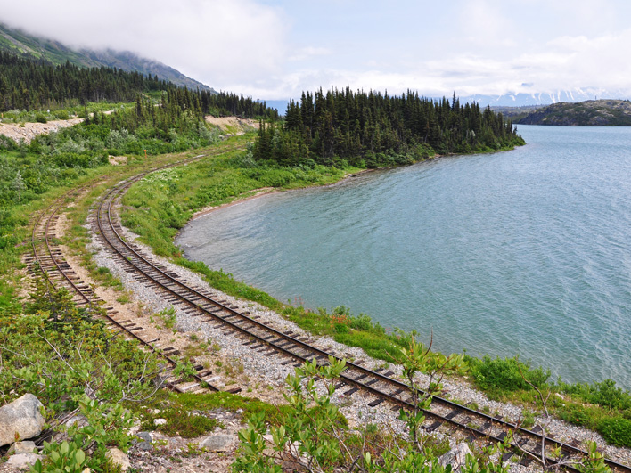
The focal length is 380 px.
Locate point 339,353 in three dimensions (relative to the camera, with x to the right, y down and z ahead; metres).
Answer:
(1.10, 5.40, 17.77)

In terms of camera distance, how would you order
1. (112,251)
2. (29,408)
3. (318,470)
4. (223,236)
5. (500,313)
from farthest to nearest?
1. (223,236)
2. (112,251)
3. (500,313)
4. (29,408)
5. (318,470)

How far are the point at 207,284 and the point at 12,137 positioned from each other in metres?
60.7

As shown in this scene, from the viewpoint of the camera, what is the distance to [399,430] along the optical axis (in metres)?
12.7

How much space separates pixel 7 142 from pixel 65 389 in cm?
7204

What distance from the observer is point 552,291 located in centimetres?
2666

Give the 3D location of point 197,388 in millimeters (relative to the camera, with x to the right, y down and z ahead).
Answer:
(-4539, 5864, 14833)

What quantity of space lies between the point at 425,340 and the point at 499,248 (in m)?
18.4

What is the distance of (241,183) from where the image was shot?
62.3 meters

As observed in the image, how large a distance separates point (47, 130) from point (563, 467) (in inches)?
3426

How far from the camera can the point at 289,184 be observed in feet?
220

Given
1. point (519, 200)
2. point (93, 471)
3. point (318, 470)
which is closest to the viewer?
point (318, 470)

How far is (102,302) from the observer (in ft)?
68.0

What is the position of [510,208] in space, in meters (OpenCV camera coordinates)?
(25.19, -3.57, 49.45)

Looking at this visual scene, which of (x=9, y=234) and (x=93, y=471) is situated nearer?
(x=93, y=471)

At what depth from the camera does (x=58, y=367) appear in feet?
33.4

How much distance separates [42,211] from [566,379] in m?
46.4

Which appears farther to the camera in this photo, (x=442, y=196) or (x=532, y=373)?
(x=442, y=196)

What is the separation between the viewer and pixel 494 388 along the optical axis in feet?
50.6

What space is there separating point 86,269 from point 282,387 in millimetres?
19108

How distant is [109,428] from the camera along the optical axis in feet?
22.4

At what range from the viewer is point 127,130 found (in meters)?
79.4
